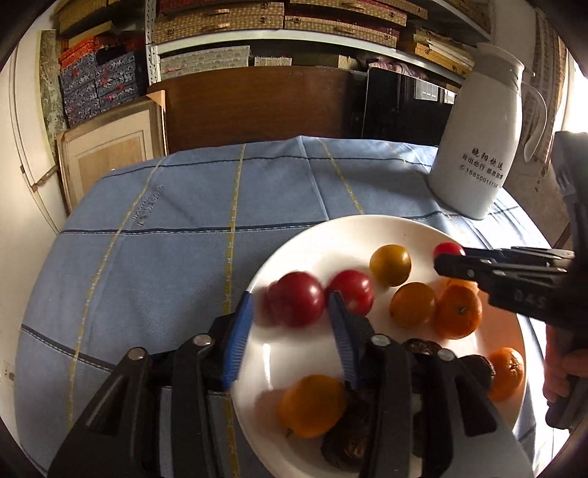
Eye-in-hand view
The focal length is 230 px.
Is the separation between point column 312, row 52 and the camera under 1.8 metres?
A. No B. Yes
B
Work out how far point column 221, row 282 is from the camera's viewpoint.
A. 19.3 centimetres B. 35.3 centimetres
A
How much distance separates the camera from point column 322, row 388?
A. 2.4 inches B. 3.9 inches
B
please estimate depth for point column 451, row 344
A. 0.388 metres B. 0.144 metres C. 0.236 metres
B
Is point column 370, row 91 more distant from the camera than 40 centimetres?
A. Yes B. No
A
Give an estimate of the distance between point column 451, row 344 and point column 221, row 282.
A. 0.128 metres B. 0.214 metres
B
